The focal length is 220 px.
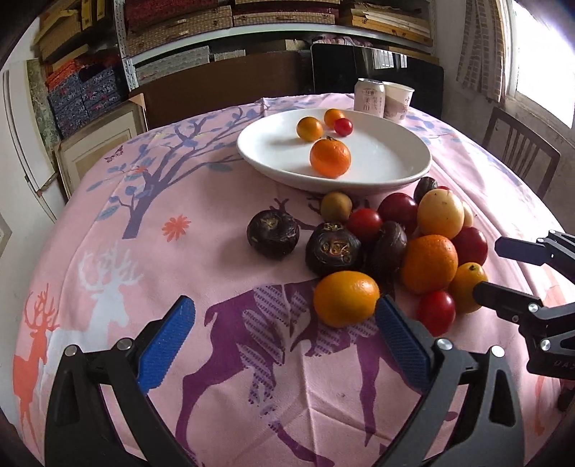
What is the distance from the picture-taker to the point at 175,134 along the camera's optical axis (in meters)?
0.397

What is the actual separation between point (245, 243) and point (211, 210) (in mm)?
61

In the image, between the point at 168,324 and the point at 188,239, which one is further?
the point at 188,239

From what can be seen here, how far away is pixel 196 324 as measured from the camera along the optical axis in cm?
13.9

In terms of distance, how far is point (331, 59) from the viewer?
2.669 ft

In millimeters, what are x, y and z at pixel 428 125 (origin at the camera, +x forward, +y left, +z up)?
(366, -318, 244)

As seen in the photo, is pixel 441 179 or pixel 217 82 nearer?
pixel 441 179

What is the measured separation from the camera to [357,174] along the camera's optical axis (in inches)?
9.42

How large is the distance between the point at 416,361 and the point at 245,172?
25.5 cm

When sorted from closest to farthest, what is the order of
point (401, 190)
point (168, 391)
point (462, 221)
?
1. point (168, 391)
2. point (462, 221)
3. point (401, 190)

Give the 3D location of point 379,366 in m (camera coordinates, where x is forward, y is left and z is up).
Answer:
(0.112, -0.060, -0.082)

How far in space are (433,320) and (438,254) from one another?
43 millimetres

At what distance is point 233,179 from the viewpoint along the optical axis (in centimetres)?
25.1

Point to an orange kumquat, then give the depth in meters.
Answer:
[345, 302], 0.116 meters

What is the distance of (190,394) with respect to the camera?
0.104 m

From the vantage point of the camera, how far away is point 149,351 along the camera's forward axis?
6.2cm

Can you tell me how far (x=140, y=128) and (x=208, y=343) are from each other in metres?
1.121

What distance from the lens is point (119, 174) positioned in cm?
31.0

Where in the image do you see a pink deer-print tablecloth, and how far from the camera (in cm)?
(107,222), 22.0 cm
